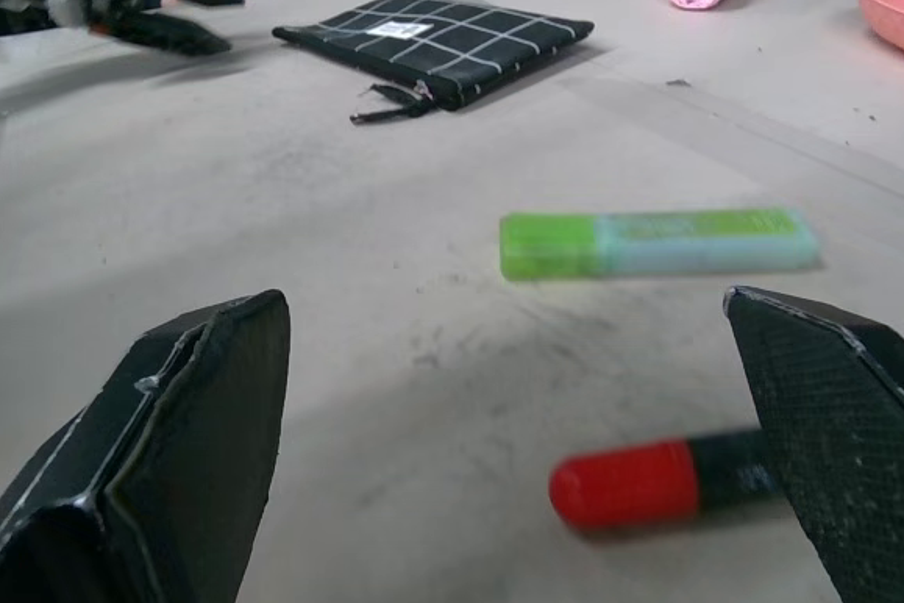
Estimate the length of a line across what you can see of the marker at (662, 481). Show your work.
Real size: about 1.8 cm
Opposite edges: (655, 442), (669, 520)
Size in pixels = sqrt((669 - 655)^2 + (520 - 442)^2) = 79 px
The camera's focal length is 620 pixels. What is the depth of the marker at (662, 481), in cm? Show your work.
Distance = focal length * real size / size in pixels = 620 * 1.8 / 79 = 14.1 cm
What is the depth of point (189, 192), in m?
0.301
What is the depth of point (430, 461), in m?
0.166
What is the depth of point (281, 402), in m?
0.093
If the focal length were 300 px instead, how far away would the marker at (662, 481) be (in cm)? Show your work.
Distance = focal length * real size / size in pixels = 300 * 1.8 / 79 = 6.8 cm
